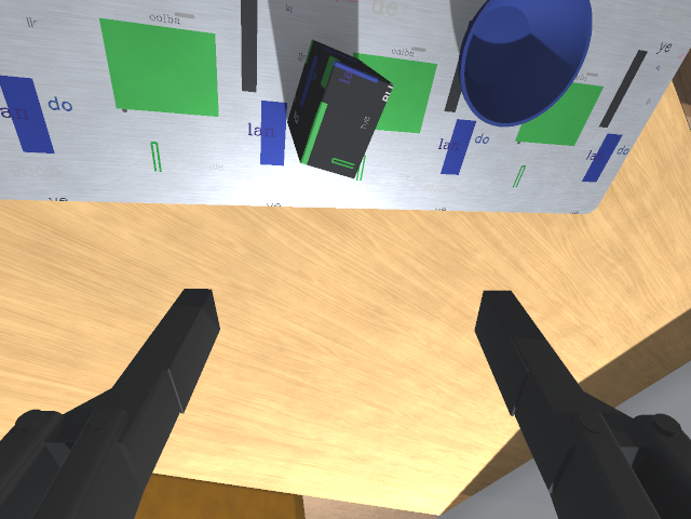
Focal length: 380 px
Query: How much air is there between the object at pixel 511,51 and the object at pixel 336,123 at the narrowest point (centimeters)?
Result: 6 cm
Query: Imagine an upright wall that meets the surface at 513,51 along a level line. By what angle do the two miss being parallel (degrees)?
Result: 90 deg
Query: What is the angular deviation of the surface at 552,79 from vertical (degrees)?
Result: 24 deg
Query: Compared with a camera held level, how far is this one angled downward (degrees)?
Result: 51 deg
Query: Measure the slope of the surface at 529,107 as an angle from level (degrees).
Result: 69 deg
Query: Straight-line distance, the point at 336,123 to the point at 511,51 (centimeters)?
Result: 18 cm
